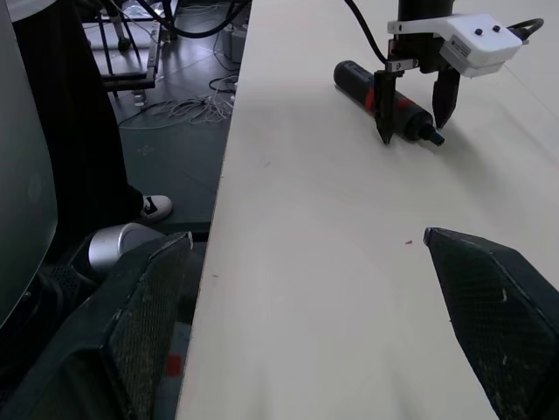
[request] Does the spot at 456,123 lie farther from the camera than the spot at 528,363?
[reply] Yes.
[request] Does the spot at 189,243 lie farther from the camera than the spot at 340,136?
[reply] No.
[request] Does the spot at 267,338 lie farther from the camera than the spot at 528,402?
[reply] Yes.
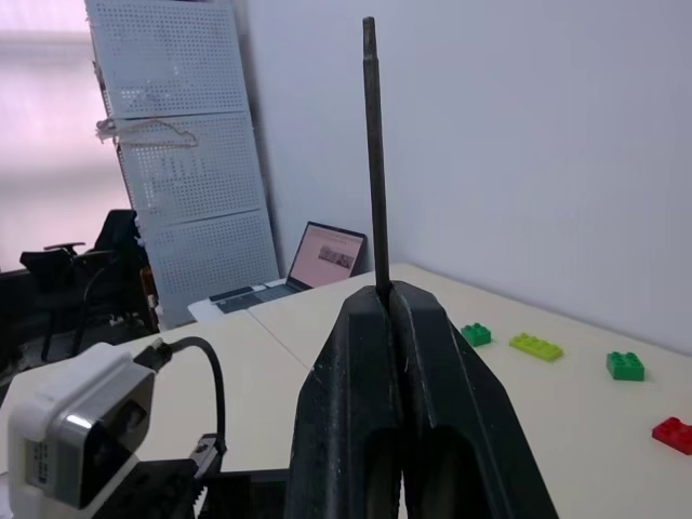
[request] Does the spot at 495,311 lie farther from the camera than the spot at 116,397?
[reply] Yes.
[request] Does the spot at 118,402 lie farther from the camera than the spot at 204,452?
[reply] No.
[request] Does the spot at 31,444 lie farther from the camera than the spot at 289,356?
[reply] No.
